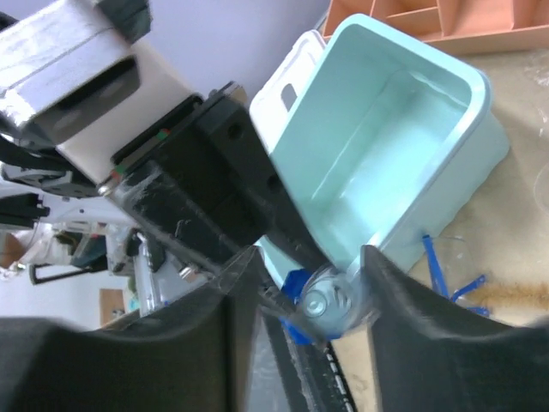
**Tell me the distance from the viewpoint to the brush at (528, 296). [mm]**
Somewhere near 343 millimetres.

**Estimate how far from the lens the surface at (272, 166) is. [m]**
Approximately 0.184 metres.

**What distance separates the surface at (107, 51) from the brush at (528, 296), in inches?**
About 15.8 inches, straight-line.

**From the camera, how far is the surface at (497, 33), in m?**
About 0.372 metres.

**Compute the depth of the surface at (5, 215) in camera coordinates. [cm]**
Maybe 45.8 centimetres.

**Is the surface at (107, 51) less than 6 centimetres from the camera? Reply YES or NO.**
NO.

